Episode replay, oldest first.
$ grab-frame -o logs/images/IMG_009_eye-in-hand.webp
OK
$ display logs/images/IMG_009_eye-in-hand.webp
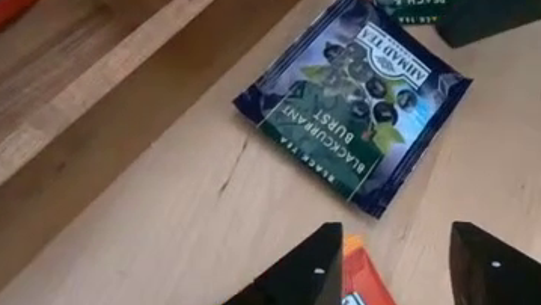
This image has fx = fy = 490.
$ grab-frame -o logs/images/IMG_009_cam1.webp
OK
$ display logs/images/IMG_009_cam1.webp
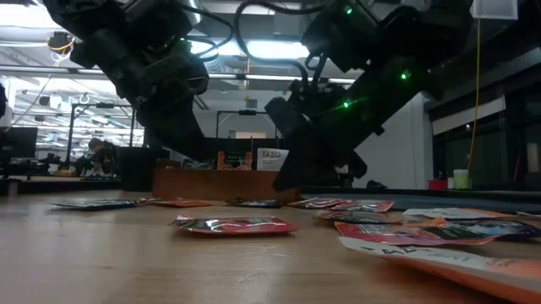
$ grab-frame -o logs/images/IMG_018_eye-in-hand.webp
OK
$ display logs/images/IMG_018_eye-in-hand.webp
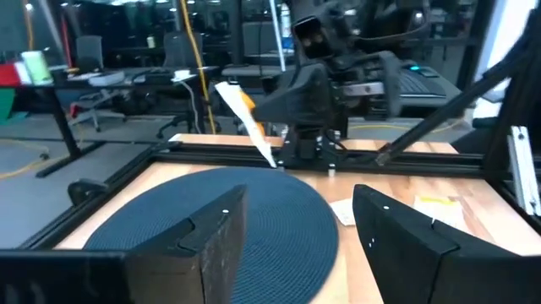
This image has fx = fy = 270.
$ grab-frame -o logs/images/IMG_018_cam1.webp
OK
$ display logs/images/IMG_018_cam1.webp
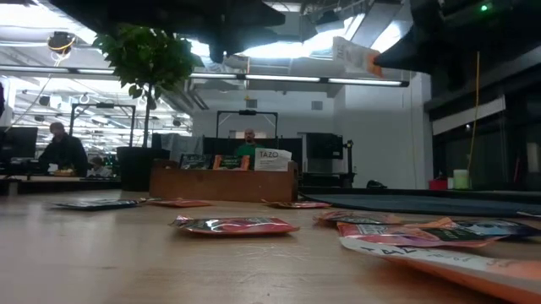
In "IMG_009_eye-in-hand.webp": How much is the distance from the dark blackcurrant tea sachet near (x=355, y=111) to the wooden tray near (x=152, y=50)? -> Roughly 79 millimetres.
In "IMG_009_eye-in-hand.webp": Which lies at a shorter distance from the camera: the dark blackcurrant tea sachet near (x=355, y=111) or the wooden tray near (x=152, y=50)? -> The wooden tray, I think.
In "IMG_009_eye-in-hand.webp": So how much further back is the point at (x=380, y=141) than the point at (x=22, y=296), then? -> Around 27 millimetres, I think.
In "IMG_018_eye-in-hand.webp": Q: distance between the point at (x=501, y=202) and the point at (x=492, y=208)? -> Around 30 millimetres.
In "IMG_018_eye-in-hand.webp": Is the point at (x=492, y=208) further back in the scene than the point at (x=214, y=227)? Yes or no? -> Yes.
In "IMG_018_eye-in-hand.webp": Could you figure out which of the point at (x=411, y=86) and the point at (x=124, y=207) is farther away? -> The point at (x=411, y=86) is the farther one.
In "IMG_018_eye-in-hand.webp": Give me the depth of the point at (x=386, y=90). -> The point at (x=386, y=90) sits about 229 millimetres away.
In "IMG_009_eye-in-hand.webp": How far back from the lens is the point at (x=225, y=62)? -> The camera is 175 millimetres from the point at (x=225, y=62).
